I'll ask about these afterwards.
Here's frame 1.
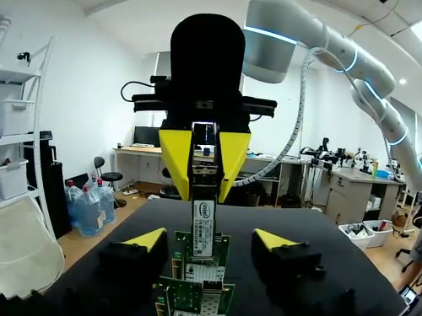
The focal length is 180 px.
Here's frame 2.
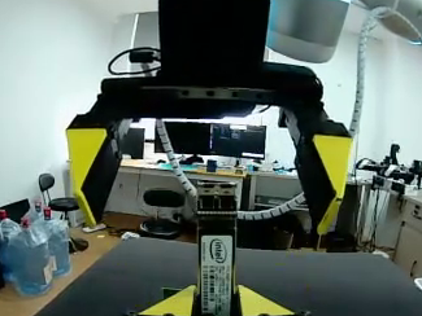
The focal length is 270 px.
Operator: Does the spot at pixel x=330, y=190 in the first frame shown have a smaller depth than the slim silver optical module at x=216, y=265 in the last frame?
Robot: No
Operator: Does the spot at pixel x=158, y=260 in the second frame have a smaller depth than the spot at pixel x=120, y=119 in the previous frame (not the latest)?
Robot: Yes
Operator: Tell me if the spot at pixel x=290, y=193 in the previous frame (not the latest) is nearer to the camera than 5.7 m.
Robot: Yes
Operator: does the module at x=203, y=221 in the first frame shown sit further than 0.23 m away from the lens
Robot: No
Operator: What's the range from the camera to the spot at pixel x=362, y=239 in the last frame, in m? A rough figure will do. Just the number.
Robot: 2.3
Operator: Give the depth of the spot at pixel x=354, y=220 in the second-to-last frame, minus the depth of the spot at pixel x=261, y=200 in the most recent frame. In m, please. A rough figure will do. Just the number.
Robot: -1.3
